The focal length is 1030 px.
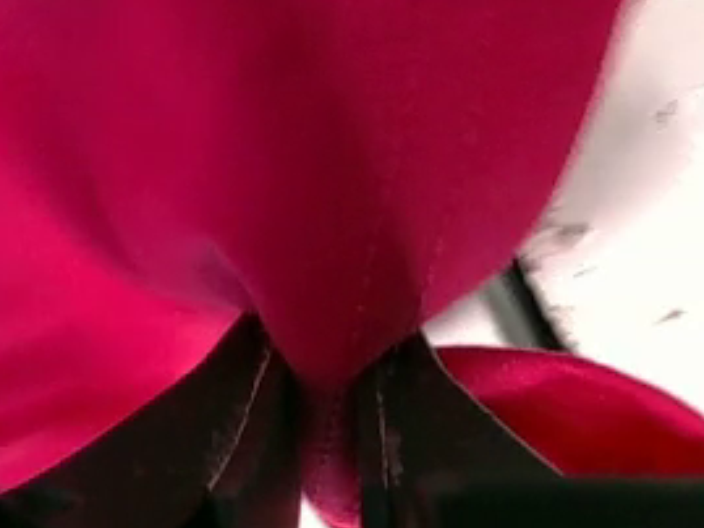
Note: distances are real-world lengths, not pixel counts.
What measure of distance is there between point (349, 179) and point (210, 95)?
0.068 feet

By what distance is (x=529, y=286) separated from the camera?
0.689ft

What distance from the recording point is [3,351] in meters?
0.162

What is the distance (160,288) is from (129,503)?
8.1 cm

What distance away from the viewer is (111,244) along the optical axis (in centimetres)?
14.9

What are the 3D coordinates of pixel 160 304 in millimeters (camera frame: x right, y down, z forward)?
(-29, 6, 157)

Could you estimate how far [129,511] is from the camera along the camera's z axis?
0.071 metres

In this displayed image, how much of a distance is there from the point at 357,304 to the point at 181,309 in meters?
0.037

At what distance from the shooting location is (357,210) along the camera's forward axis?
5.21 inches

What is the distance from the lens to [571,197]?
18.9 cm

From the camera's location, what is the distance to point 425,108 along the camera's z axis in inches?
5.37

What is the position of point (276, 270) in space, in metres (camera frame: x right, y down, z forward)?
(-0.010, 0.001, 0.132)

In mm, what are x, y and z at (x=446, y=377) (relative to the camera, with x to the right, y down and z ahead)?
(10, 11, 105)

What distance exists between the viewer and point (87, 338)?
0.162 metres

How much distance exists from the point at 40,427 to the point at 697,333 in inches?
5.61

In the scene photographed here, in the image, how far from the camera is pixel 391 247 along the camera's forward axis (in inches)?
5.33

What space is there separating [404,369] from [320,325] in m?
0.025
